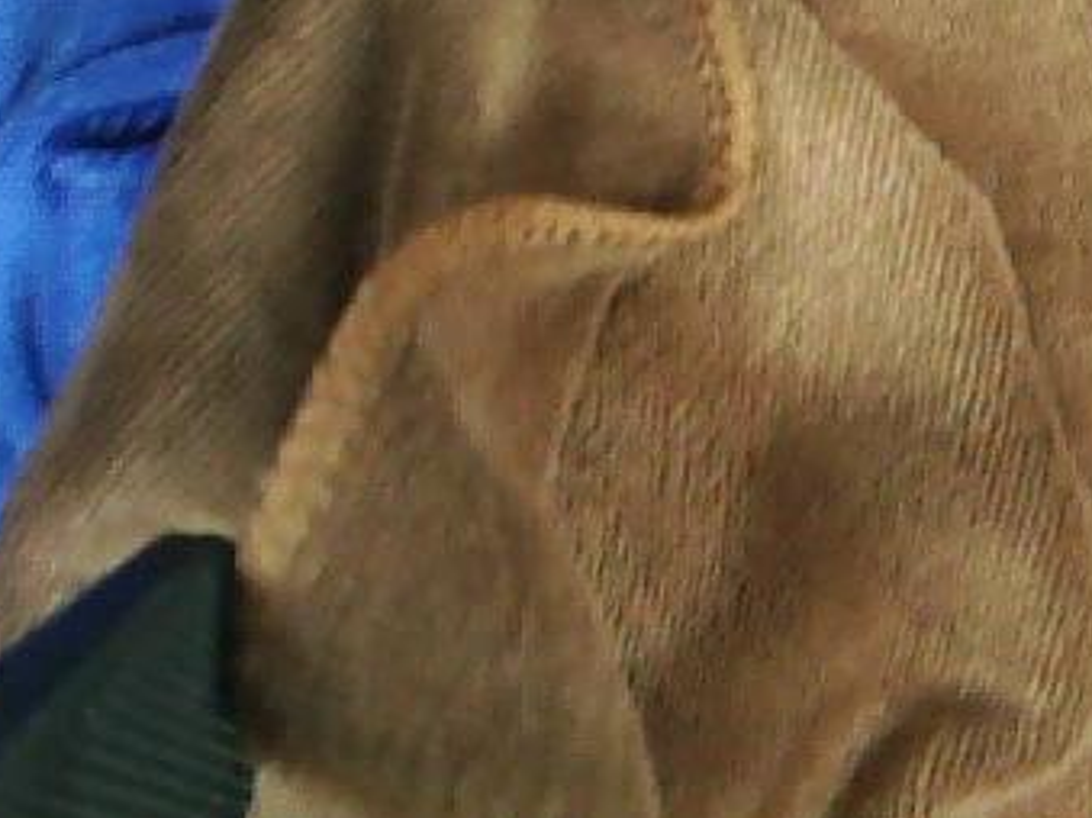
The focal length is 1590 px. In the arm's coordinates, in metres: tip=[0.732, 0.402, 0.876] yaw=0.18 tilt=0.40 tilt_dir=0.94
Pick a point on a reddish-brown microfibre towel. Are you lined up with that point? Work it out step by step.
Reddish-brown microfibre towel: at (684, 320)
Going straight down, the gripper lands at: (563, 472)
Error right in the picture ≈ 0.013 m
Error up in the picture ≈ 0.016 m
Picture right, in the arm's axes = (cos(yaw), sin(yaw)) = (cos(0.18), sin(0.18)) = (0.984, 0.179)
Picture up, in the arm's axes = (-sin(yaw), cos(yaw)) = (-0.179, 0.984)
Move = error right · picture right + error up · picture up = 0.013 · (0.984, 0.179) + 0.016 · (-0.179, 0.984) = (0.010, 0.018) m
Goal = tip + move = (0.732, 0.402) + (0.010, 0.018) = (0.742, 0.420) m
Distance to move = √(0.010² + 0.018²) = 0.021 m
Lined up (within 0.02 m)? 0.021 ≥ 0.02, so no
